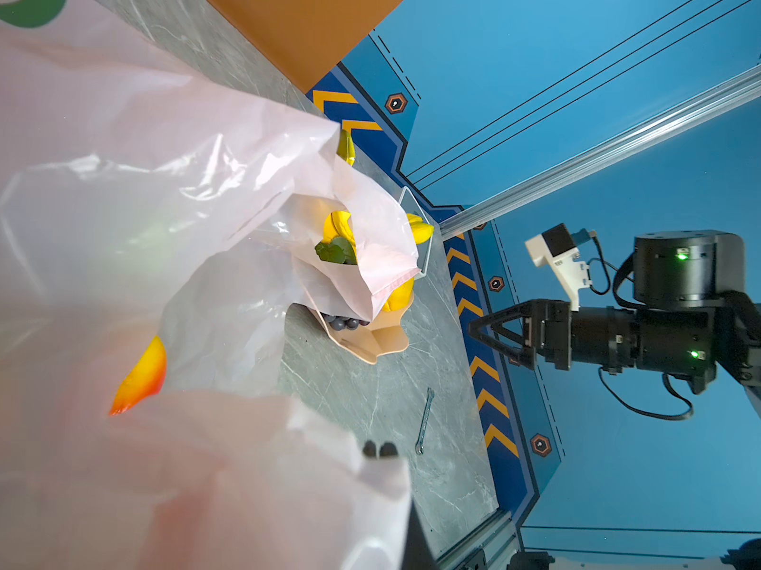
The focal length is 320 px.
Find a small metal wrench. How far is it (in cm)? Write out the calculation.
Location: (431, 394)
Endpoints: (418, 454), (431, 387)
Apparent size = √((431 − 418)² + (454 − 387)²) = 68 px
Physical size ≈ 12.1 cm
Depth = focal length × physical size / apparent size = 320 × 12.1 / 68 = 56.9 cm
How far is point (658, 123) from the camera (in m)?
0.742
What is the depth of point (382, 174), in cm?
77.9
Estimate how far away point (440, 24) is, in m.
0.541
